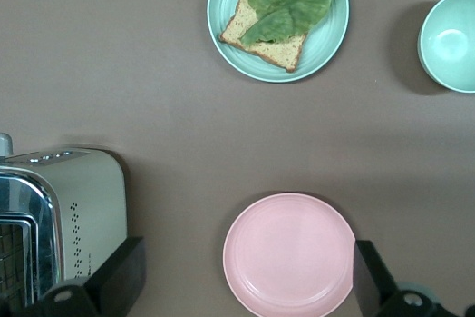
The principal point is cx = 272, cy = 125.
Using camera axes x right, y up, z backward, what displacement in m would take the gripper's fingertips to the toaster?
(-0.218, -0.032, -0.198)
